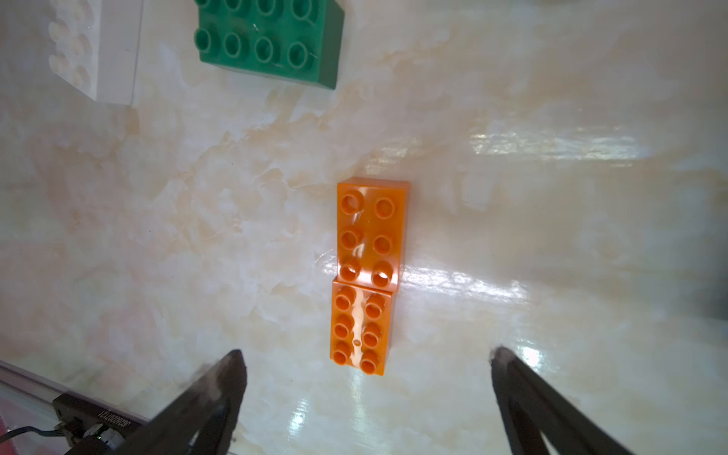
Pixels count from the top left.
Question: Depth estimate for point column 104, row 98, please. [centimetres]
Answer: ~15 centimeters

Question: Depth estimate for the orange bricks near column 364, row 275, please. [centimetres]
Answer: ~12 centimeters

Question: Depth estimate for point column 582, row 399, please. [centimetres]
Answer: ~13 centimeters

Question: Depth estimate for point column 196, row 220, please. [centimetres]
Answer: ~17 centimeters

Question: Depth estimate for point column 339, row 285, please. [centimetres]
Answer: ~13 centimeters

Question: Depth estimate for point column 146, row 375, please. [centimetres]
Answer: ~24 centimeters

